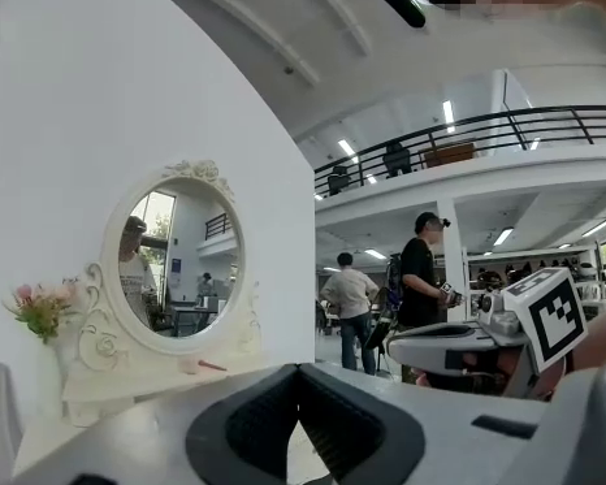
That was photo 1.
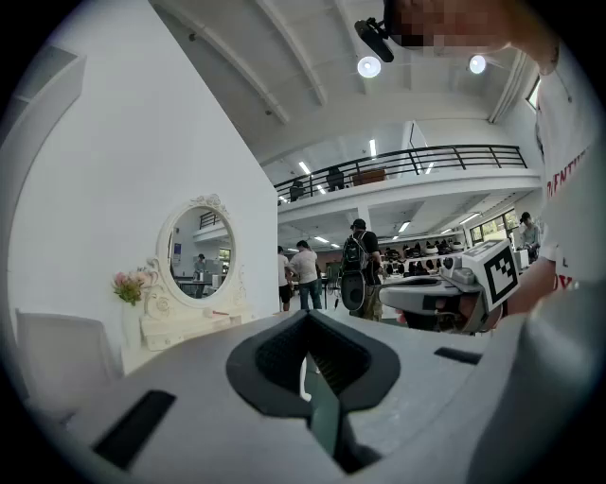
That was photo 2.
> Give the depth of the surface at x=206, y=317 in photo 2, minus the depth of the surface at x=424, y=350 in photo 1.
0.57 meters.
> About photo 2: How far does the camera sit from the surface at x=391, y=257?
2.73 meters.
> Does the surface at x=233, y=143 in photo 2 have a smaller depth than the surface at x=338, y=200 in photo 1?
Yes.
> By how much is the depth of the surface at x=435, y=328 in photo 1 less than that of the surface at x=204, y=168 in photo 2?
0.62 meters.
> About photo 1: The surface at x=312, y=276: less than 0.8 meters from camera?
No.
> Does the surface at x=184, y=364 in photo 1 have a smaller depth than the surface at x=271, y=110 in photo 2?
Yes.
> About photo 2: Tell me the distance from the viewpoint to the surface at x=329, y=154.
4.76 meters.
